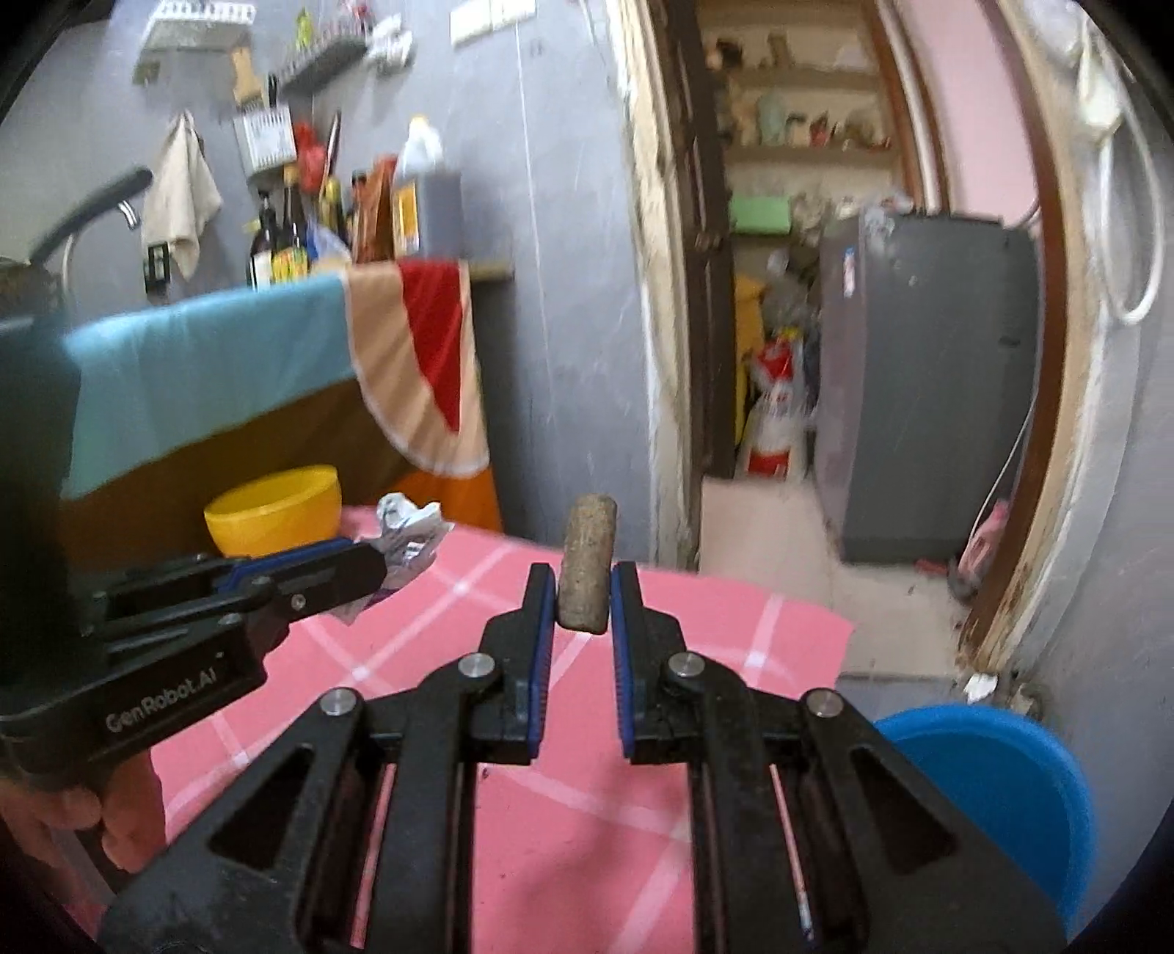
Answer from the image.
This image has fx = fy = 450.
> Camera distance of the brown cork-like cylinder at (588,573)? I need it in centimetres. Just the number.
11.4
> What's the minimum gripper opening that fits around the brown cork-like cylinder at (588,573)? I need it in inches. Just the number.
0.5
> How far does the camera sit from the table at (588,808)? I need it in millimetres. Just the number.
148
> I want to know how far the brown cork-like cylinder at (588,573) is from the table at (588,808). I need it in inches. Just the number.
4.7
